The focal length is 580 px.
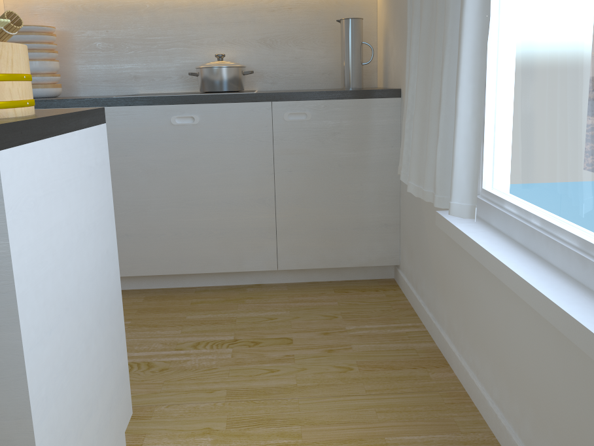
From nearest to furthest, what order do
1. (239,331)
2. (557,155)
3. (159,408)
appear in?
1. (557,155)
2. (159,408)
3. (239,331)

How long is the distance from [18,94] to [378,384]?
1420 mm

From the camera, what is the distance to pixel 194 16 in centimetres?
308

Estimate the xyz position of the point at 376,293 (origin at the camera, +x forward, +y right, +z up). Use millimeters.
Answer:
(2773, 378, -332)

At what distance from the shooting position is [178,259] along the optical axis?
2792 mm

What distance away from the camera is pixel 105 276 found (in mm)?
1420

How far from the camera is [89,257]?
51.3 inches

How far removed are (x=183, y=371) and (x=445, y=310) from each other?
967 mm

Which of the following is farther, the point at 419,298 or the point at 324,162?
the point at 324,162

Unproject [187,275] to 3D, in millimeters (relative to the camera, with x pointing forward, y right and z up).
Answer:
(2908, -548, -261)

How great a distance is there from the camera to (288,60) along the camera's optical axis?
10.4ft

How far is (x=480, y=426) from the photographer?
5.65 feet

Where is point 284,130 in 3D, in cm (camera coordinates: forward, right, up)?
(267, -6, 43)

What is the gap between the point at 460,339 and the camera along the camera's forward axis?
6.44ft

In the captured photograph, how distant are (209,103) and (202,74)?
0.37 metres

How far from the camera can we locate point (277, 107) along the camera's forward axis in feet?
8.67

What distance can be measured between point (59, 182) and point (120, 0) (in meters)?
2.27

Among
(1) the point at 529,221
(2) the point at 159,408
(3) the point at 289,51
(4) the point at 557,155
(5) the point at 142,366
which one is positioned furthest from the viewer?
(3) the point at 289,51

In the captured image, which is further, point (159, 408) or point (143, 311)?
point (143, 311)

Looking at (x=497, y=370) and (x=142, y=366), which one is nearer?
(x=497, y=370)

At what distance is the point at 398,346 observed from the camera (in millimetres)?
2230

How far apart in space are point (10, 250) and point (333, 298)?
193 cm

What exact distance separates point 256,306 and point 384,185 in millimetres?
828
